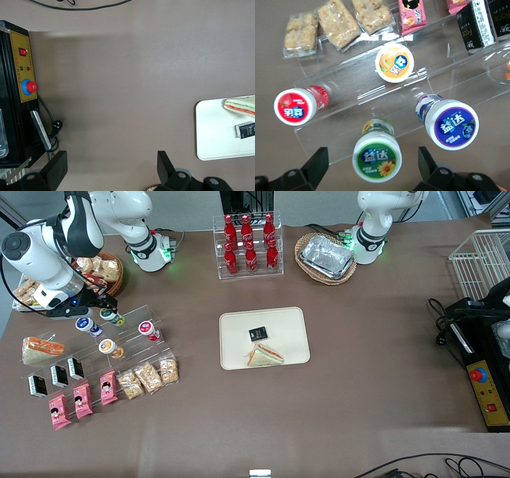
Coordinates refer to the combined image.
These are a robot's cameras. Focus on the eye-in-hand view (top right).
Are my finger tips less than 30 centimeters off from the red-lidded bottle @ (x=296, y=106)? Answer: yes
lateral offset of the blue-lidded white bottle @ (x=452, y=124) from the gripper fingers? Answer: right: 8.3 centimeters
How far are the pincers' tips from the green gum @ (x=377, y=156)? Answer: 1.8 centimeters
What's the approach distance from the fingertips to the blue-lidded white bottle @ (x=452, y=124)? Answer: 1.2 centimeters
